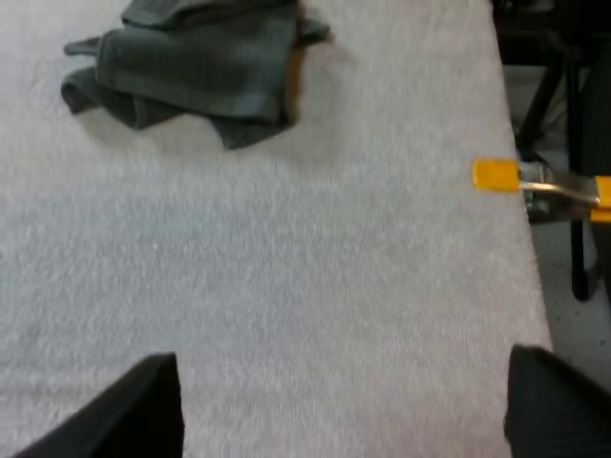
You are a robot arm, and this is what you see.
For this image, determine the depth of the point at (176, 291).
about 42.8 centimeters
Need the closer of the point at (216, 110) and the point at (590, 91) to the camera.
the point at (216, 110)
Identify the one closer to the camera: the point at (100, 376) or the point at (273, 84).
the point at (100, 376)
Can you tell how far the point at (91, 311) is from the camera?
about 42.4 centimeters
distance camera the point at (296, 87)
about 50.8 centimeters
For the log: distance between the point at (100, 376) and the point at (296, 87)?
about 28.3 centimeters
